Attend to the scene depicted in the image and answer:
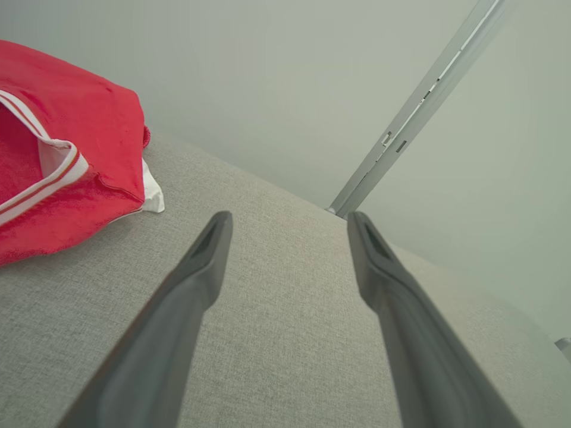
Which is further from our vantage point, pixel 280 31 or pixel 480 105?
pixel 480 105

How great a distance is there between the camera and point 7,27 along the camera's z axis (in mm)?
604

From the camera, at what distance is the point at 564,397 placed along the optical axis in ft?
1.422

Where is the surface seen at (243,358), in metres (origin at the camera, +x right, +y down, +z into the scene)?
(-0.033, 0.114, 0.230)

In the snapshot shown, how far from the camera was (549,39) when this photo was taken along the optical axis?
0.606 meters

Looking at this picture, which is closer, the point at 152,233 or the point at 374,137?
the point at 152,233

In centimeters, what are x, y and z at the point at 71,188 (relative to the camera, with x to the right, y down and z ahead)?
(-15.2, -1.8, 19.8)

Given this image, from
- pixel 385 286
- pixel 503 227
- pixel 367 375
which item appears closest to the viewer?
pixel 385 286

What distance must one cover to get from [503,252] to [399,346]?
1.056 metres

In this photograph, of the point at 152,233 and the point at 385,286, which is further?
the point at 152,233

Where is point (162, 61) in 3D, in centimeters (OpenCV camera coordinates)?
(-28.5, -35.3, 64.4)

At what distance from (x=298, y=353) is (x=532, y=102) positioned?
0.809 m

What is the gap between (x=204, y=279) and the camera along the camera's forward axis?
0.258 ft

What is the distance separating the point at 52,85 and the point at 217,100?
50.3 cm

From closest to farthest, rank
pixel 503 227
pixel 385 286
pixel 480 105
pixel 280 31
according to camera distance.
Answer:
pixel 385 286 < pixel 280 31 < pixel 480 105 < pixel 503 227

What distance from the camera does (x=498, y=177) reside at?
0.774 meters

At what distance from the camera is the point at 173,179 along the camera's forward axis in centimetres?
35.6

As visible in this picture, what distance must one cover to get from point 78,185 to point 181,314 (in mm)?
187

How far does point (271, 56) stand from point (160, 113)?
0.308 metres

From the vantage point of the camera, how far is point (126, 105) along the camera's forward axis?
0.257 metres

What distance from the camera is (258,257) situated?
0.321 meters

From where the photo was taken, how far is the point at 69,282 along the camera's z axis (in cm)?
20.6

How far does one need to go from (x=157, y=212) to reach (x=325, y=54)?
1.760 feet
